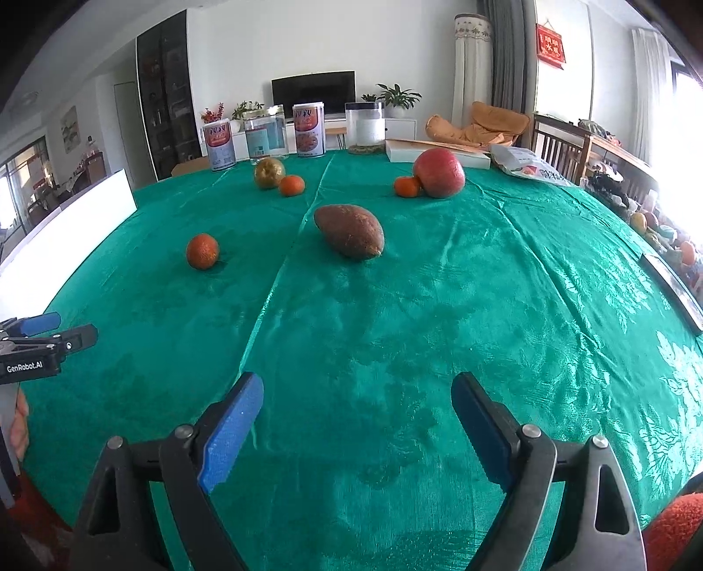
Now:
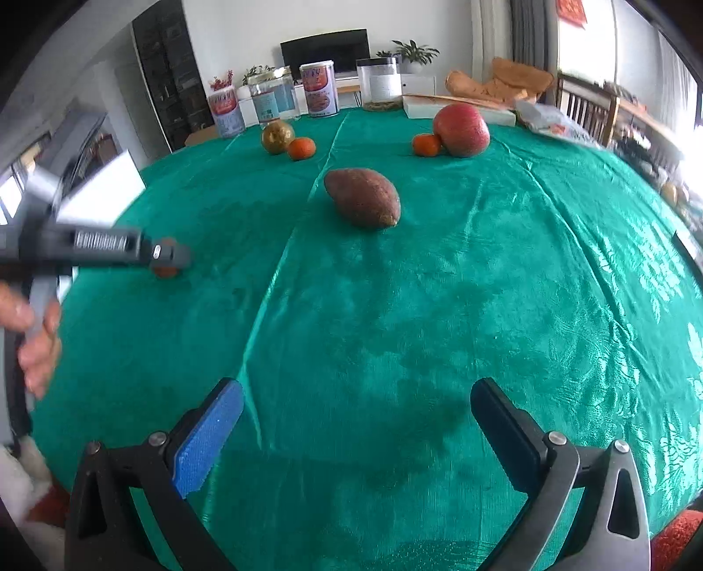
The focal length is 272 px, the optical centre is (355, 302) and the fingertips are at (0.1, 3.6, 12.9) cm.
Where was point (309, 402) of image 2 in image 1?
[304, 405]
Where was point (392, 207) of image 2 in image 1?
[377, 239]
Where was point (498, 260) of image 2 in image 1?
[471, 285]
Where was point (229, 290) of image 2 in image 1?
[224, 307]
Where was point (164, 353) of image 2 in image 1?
[160, 361]
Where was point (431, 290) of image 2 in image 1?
[411, 311]
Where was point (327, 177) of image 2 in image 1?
[317, 211]
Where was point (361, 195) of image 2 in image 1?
[350, 227]
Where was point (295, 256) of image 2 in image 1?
[287, 281]
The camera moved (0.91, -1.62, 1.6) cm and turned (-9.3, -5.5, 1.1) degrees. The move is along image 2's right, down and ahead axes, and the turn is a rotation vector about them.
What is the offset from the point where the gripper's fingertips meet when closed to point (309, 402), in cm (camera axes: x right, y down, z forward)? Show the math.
Match in image 1: (304, 405)
Lens distortion: small
Corrected for the turn = (304, 405) rotated by (9.3, 5.5, -1.1) degrees = (334, 357)
Parallax in y = 357 - 402 = -45 px
Pixels from centre = 357 - 302 = 55 px
Depth = (focal length * move down - pixels from centre * move ahead) / parallax = (272 * (-1.62) - 55 * 1.6) / (-45) = (-440.64 - 88) / (-45) = -528.64 / (-45) = 11.7 cm
Right of the camera ≈ -2.1 cm
Down from the camera ≈ 4.6 cm
From the fingertips = (right, down, depth) - fingertips = (-2.1, 4.6, 11.7) - (0.1, 3.6, 12.9) = (-2.2, 1.0, -1.2) cm
Would closing now pinch that exact spot? maybe
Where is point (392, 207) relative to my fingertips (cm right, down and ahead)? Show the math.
Match in image 1: (377, 239)
Lens distortion: too large to triangulate
Depth by eye ≈ 16.5 cm
Right of the camera ≈ 2.3 cm
Down from the camera ≈ -6.1 cm
From the fingertips = (right, down, depth) - fingertips = (2.3, -6.1, 16.5) - (0.1, 3.6, 12.9) = (2.2, -9.7, 3.6) cm
Would closing now pinch that exact spot? no
